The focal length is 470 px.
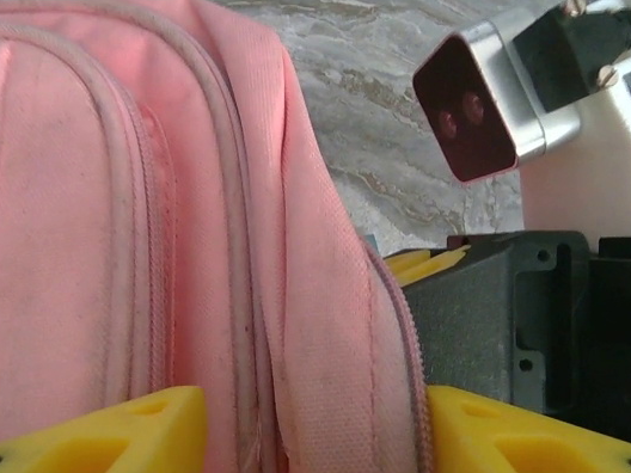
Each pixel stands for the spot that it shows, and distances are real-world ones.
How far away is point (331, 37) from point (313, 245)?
39.9 centimetres

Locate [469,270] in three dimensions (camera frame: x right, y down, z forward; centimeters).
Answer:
(3.4, 0.7, 10.4)

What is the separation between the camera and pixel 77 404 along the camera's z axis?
97 mm

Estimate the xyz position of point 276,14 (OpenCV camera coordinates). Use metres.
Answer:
(-0.035, -0.199, 0.419)

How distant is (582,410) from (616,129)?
0.07m

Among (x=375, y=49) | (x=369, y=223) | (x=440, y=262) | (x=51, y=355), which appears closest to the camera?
(x=51, y=355)

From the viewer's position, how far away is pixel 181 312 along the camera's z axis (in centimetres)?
10.5

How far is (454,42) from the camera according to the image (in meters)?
0.13

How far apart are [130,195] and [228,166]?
0.02 meters

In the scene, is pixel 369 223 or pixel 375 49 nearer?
pixel 369 223

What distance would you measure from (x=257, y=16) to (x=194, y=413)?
1.300 feet

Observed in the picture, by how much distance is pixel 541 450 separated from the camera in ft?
0.23

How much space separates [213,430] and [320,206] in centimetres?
5.0

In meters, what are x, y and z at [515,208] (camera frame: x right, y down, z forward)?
(0.210, -0.029, 0.495)

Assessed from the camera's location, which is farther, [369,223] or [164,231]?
[369,223]

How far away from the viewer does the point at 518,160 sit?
128mm

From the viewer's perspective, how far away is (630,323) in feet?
0.34

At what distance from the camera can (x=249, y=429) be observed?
0.10 m

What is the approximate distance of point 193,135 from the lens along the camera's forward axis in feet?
0.37

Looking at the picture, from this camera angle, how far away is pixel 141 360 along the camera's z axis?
0.327 ft

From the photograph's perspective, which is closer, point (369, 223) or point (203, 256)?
point (203, 256)

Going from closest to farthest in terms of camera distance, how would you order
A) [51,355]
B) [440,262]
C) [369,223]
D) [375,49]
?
[51,355], [440,262], [369,223], [375,49]

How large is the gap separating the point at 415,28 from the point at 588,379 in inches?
18.33
